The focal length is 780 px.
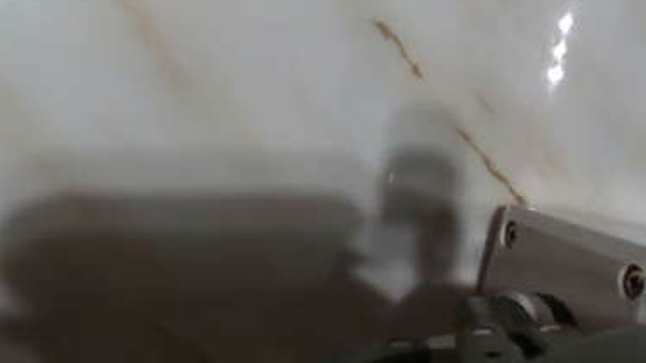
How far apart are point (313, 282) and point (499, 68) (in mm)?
87

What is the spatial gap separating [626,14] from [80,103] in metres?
0.175

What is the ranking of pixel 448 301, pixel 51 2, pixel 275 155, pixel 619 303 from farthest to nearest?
pixel 448 301
pixel 275 155
pixel 51 2
pixel 619 303

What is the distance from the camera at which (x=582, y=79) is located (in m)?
0.253

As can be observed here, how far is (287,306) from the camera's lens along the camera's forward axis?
22.9cm

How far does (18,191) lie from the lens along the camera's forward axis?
199 millimetres

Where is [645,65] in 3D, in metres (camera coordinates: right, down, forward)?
(0.109, -0.039, 0.261)

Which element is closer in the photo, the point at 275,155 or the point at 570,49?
the point at 275,155

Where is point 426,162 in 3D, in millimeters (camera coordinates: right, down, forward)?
(31, -6, 238)

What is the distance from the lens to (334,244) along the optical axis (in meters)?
0.231

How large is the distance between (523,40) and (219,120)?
0.100m

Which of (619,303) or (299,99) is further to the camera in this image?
(299,99)

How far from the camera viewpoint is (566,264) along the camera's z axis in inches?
7.61

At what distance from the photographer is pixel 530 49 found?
0.245 m

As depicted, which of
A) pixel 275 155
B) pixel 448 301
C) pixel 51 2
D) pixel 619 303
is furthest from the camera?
pixel 448 301

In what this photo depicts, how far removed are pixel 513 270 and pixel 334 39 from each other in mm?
82

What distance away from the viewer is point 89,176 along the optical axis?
0.205 metres

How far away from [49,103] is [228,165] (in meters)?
0.048

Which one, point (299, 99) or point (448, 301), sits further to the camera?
point (448, 301)

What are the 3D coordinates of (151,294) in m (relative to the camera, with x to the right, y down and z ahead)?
(-0.046, 0.030, 0.215)

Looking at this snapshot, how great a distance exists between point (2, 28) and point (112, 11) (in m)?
0.026

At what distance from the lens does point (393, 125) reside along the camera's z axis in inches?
9.14

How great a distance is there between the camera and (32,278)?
0.204 metres
